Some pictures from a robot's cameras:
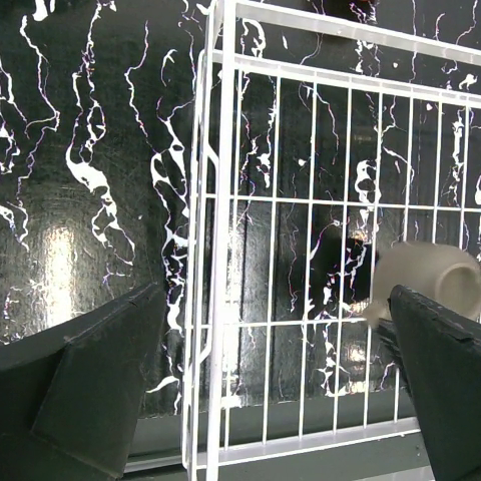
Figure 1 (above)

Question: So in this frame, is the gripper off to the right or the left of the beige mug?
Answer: Left.

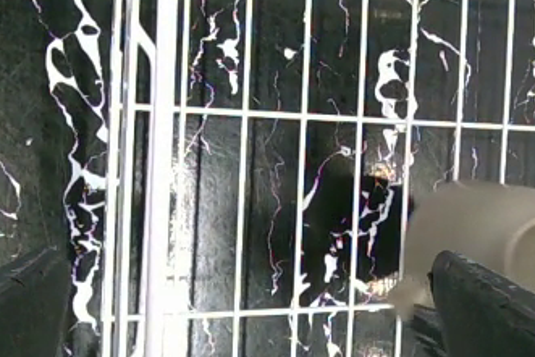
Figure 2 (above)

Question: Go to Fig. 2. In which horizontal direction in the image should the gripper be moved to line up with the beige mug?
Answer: Right.

